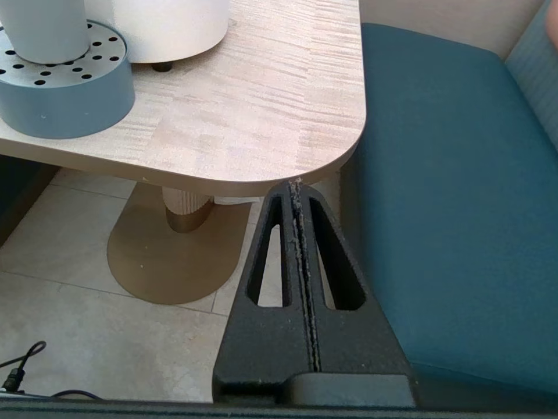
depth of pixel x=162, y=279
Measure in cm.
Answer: 105.9 centimeters
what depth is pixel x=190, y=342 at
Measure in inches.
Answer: 37.9 inches
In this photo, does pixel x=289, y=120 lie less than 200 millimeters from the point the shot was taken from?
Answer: no
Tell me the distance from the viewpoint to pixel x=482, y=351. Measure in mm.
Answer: 602 millimeters
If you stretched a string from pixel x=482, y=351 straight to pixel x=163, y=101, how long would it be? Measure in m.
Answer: 0.594 meters
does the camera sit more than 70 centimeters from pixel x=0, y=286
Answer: yes
